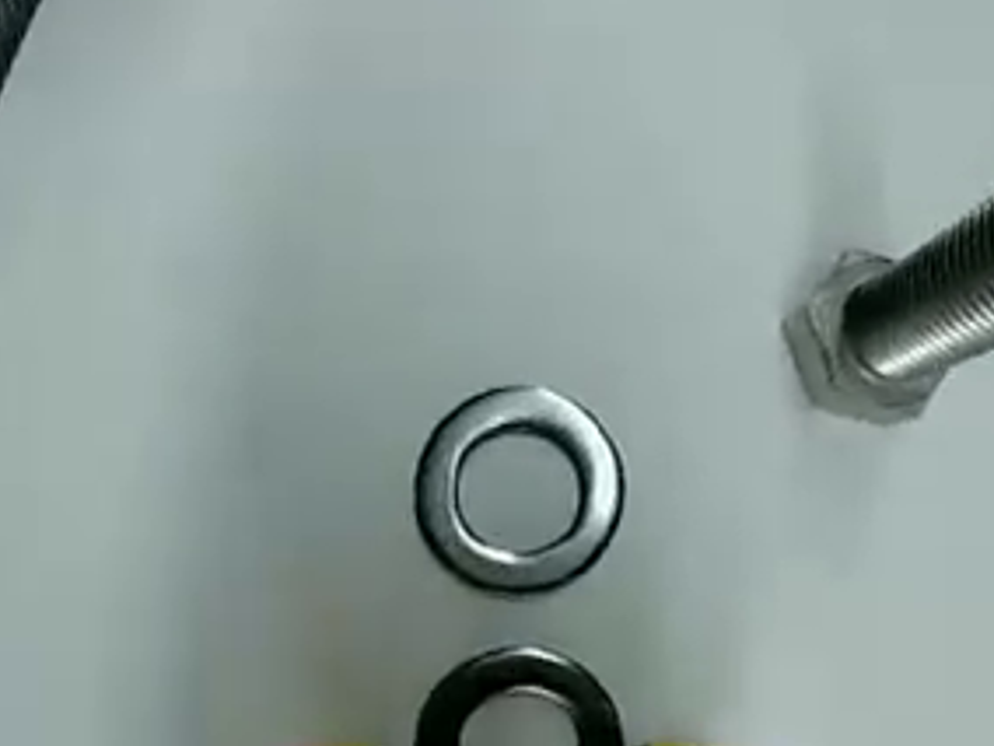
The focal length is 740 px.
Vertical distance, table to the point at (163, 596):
0.0 cm
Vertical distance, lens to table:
13.0 cm
